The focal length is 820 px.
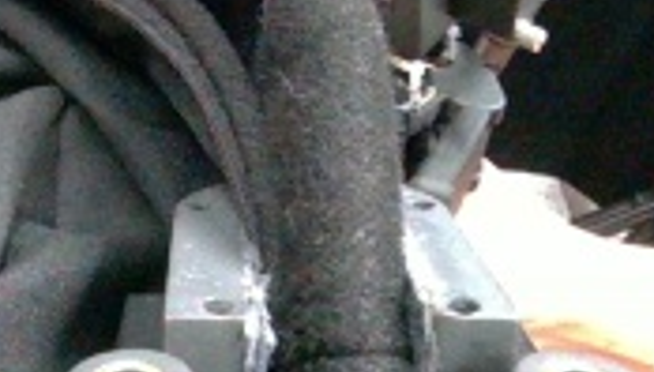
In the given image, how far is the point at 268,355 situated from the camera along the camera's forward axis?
8.1 centimetres

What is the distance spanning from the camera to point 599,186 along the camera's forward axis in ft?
4.619

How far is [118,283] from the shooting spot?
4.67 inches

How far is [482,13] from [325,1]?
0.130 metres

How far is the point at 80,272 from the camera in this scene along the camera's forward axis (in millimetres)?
114

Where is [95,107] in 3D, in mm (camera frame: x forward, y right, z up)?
(129, -38, 13)

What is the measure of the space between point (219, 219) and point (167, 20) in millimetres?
31

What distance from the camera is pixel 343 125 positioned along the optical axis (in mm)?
87

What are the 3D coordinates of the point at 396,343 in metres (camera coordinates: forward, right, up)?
(0.080, 0.006, -0.015)

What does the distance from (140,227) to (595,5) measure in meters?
1.183

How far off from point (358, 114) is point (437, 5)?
12.4cm

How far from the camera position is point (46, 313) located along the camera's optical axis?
0.110 m

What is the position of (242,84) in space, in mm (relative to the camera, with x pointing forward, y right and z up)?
(100, -11, 12)

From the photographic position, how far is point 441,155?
0.200 metres

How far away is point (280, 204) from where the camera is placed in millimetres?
86

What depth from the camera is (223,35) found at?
10.6cm
